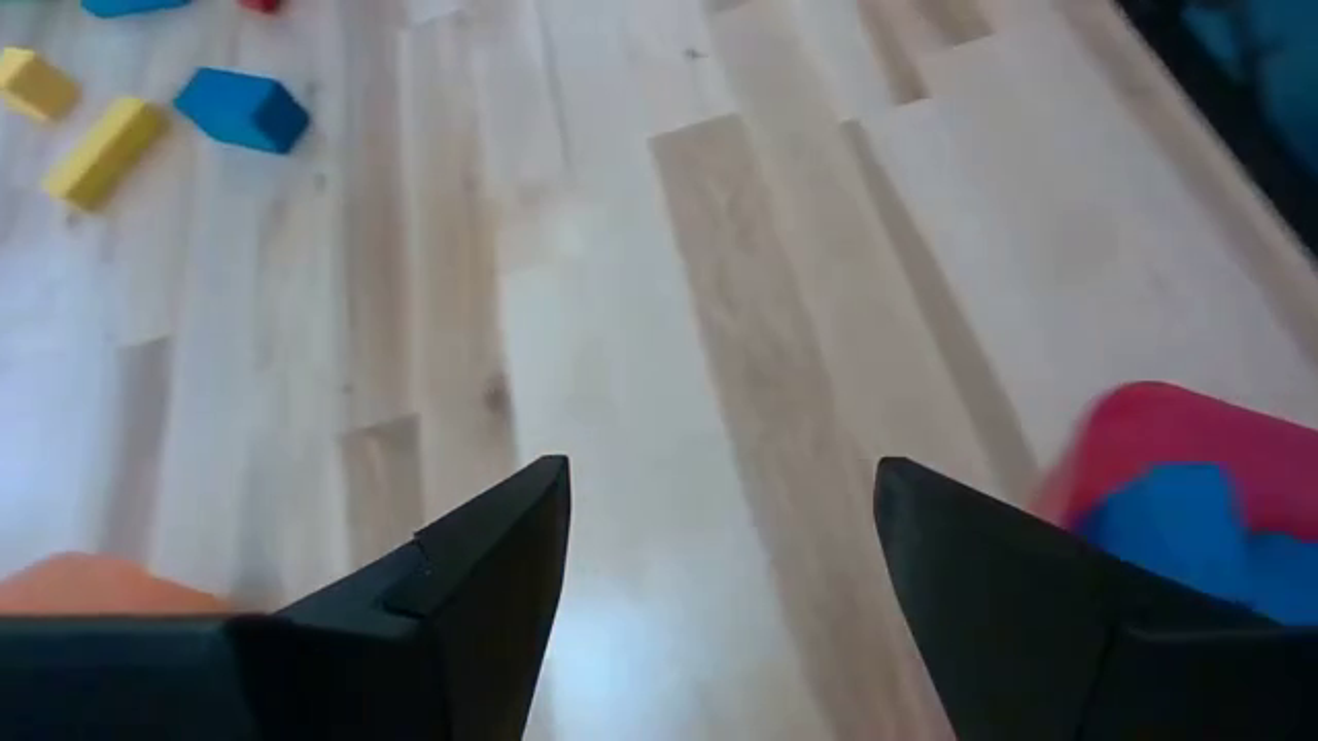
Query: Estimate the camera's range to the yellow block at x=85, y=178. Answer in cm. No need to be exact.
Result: Around 39cm.
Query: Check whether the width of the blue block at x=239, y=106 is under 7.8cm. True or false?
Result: true
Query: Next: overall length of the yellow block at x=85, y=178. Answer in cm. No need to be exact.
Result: Around 7cm, longest side.
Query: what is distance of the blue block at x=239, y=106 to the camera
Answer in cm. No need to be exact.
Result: 36cm.
